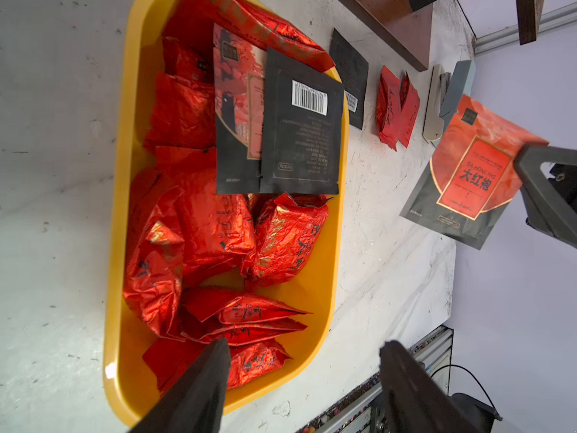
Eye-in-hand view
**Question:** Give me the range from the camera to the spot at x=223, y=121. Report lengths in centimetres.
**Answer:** 15.4 centimetres

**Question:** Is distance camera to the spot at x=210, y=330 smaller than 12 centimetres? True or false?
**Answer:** False

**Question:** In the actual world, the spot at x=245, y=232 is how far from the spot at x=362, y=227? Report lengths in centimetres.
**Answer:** 22.5 centimetres

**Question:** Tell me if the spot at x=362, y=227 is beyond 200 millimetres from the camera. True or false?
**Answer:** True

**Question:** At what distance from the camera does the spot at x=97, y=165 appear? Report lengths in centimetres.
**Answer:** 16.9 centimetres

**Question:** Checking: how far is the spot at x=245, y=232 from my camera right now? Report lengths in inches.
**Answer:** 7.1 inches

